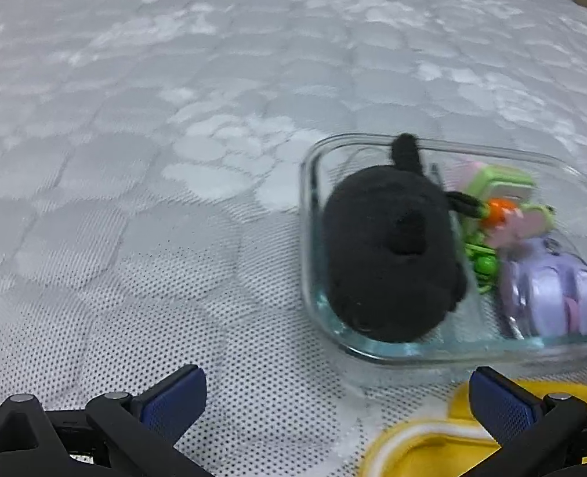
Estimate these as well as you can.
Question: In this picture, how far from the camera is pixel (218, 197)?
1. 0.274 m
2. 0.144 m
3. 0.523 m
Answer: 1. 0.274 m

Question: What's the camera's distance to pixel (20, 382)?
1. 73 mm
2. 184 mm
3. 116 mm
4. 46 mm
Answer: 2. 184 mm

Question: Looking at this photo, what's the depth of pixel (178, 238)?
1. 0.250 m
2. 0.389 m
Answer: 1. 0.250 m

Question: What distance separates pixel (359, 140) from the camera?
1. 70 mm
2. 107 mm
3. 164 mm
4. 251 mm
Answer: 4. 251 mm

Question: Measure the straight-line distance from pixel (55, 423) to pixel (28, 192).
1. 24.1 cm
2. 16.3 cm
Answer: 1. 24.1 cm

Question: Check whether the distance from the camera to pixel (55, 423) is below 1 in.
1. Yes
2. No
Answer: 2. No

